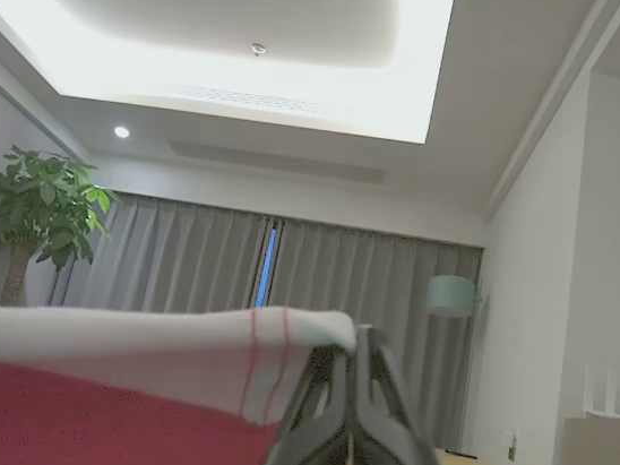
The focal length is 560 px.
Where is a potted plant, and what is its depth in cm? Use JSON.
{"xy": [35, 197], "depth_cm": 310.3}
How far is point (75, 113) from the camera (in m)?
3.622
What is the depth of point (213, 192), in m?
3.974
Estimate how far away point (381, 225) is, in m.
3.881
